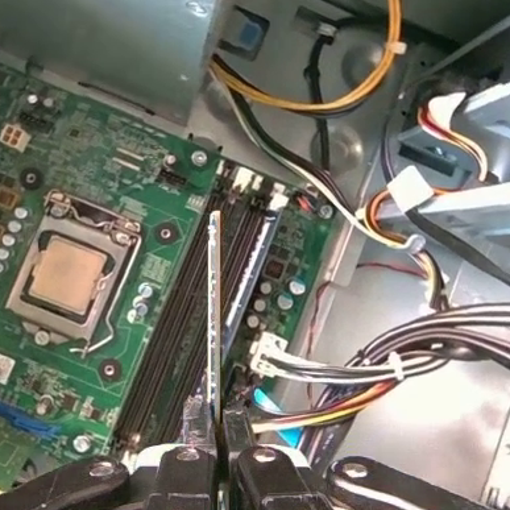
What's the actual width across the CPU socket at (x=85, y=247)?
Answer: 5.0 centimeters
